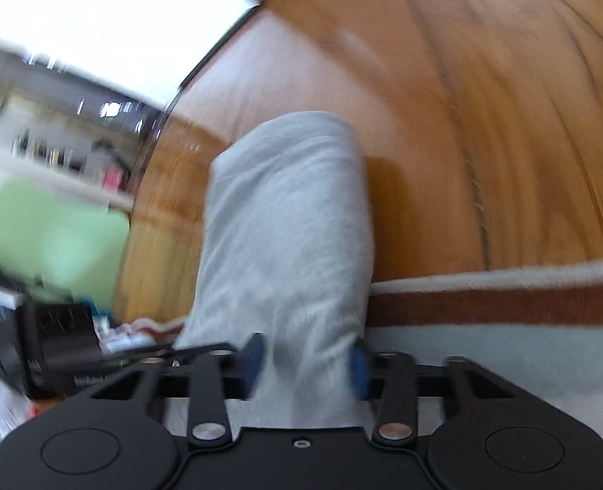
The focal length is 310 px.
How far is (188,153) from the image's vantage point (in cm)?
68.4

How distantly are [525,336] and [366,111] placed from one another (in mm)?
210

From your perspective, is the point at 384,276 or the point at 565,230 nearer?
the point at 565,230

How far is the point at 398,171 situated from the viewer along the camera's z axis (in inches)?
7.81

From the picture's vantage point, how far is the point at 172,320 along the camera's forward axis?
0.402 meters

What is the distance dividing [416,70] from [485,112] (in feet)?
0.283

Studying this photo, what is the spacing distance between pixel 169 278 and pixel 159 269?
0.082 meters

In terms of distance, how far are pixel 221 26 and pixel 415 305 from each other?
1297 mm

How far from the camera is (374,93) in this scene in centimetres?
24.7

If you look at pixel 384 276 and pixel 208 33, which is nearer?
pixel 384 276

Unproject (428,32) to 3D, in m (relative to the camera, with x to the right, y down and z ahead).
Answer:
(0.114, -0.194, 0.220)

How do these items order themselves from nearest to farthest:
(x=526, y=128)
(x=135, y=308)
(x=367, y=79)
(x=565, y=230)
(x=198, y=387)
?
(x=198, y=387), (x=565, y=230), (x=526, y=128), (x=367, y=79), (x=135, y=308)

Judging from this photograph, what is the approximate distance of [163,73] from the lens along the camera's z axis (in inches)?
51.59

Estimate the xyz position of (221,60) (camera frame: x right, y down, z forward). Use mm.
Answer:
(-271, -641, 932)

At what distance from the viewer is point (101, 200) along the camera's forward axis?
104.9 cm

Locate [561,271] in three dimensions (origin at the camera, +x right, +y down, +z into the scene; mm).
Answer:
(114, 9, 103)

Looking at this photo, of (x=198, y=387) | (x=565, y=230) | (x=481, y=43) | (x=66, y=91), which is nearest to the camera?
(x=198, y=387)

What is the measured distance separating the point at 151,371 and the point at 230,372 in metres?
0.024

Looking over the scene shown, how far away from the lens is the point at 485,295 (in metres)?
0.128

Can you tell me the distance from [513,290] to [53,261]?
120.0cm

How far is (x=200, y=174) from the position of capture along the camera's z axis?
538 mm

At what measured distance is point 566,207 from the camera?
0.109 m

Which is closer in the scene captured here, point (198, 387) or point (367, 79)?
point (198, 387)
